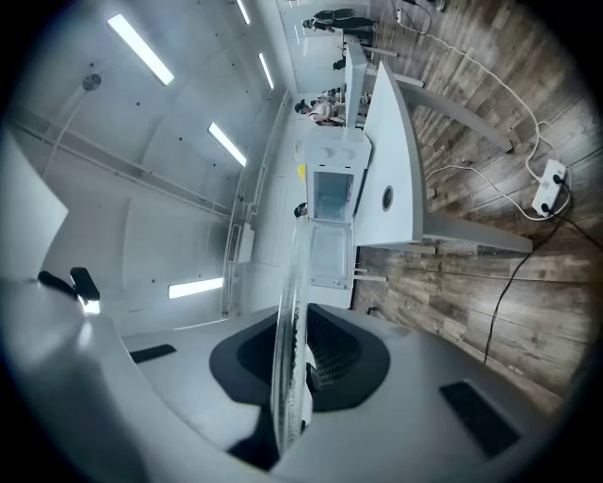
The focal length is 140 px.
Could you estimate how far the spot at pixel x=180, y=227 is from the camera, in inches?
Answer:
approximately 82.2in
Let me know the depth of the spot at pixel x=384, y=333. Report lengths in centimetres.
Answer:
approximately 6.1cm
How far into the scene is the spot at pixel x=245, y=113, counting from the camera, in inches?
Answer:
approximately 119.1in
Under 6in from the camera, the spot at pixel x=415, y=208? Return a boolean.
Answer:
false
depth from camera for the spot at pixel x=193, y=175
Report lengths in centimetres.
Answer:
approximately 229.7cm
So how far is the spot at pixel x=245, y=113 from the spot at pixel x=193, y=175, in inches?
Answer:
approximately 94.4in
